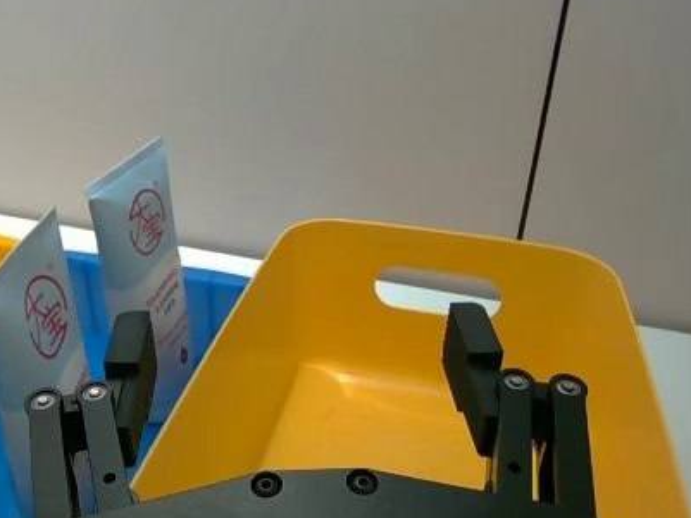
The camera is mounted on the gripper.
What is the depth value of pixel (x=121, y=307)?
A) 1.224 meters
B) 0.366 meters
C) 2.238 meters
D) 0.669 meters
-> B
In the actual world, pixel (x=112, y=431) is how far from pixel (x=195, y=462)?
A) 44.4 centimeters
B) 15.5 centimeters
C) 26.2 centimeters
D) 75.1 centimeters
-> B
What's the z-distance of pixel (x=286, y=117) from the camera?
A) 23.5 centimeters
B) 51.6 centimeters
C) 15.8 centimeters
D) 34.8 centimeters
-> B
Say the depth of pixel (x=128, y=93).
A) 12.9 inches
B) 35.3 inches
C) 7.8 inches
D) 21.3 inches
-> D
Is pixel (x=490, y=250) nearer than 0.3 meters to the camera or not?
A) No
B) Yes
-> A
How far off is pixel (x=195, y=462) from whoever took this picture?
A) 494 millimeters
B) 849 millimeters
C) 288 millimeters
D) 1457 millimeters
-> C
